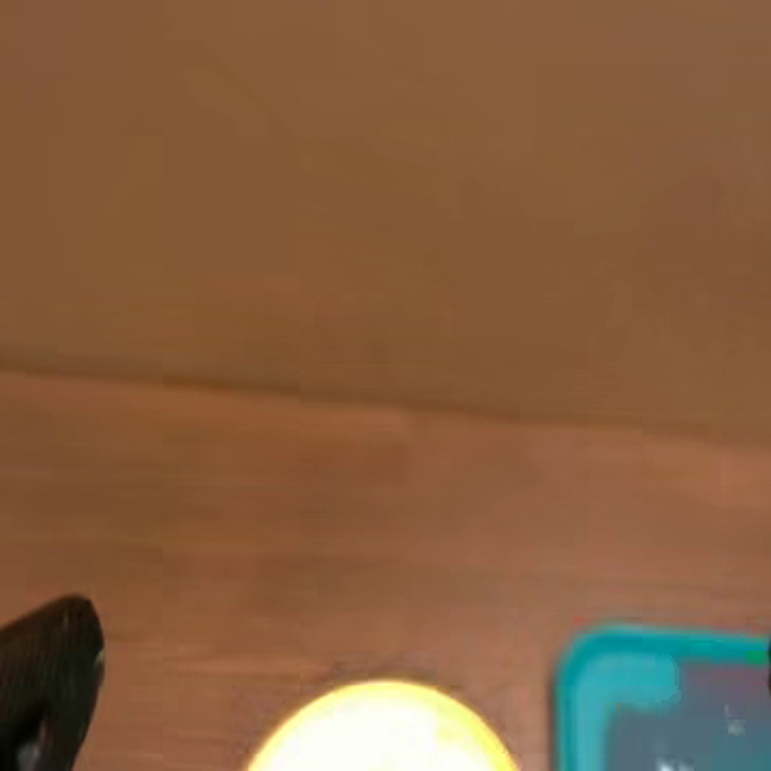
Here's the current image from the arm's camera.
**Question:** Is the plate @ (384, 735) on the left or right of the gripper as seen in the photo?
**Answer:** For the plate @ (384, 735), it's left.

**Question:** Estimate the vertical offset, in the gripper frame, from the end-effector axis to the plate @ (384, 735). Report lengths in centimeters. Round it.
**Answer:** You'd move 34 centimeters down.

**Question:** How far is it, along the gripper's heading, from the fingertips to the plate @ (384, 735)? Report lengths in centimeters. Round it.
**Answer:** Still 24 centimeters.

